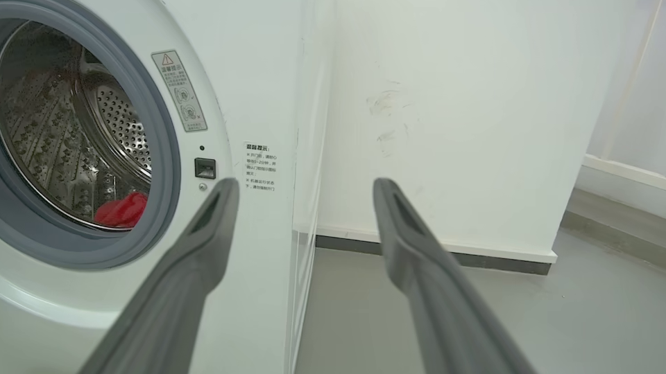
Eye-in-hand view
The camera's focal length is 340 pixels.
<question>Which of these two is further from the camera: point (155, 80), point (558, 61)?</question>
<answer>Point (558, 61)</answer>
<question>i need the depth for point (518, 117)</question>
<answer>Approx. 0.905 m</answer>
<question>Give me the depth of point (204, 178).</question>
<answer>Approx. 0.361 m</answer>
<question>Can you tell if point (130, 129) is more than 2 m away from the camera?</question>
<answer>No</answer>
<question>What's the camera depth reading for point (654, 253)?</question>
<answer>Approx. 1.205 m</answer>
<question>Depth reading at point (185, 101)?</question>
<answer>Approx. 0.329 m</answer>
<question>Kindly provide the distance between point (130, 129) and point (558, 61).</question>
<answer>Approx. 1.030 m</answer>
